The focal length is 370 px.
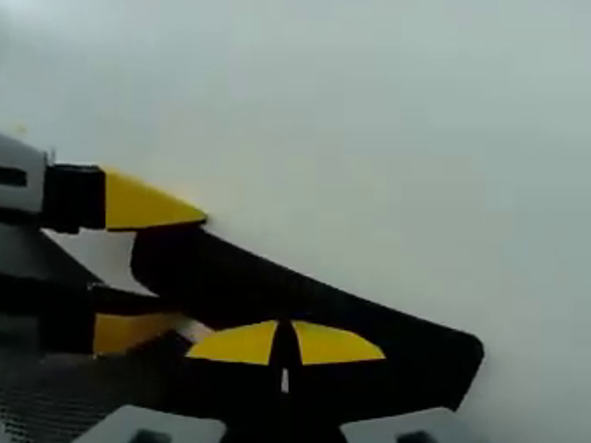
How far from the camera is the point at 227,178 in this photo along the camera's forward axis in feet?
0.512

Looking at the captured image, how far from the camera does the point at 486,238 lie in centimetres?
11.8

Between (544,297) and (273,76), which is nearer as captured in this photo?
(544,297)

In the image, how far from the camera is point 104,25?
189 millimetres

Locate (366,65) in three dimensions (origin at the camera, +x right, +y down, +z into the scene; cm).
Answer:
(2.8, -5.8, 13.0)

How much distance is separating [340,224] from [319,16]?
8.5 centimetres

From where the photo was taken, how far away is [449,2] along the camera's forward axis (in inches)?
4.52

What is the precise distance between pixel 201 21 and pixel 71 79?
0.375 feet

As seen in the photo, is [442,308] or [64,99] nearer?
[442,308]

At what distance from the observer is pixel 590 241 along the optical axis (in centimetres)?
10.2

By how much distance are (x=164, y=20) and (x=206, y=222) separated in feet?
0.367

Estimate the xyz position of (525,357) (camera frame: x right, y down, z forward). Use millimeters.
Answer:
(84, 54, 112)

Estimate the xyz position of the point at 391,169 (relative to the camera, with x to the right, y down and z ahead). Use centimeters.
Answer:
(3.4, -1.8, 12.9)

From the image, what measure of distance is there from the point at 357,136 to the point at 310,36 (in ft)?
0.155

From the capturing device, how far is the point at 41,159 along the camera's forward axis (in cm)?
9.7

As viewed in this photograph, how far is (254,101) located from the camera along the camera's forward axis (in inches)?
5.88

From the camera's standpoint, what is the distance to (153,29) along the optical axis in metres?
0.171

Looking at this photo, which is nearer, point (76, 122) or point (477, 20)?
point (477, 20)

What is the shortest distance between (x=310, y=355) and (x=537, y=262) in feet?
0.277

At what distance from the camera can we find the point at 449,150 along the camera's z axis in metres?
0.121

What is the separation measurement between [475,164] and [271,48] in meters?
0.095
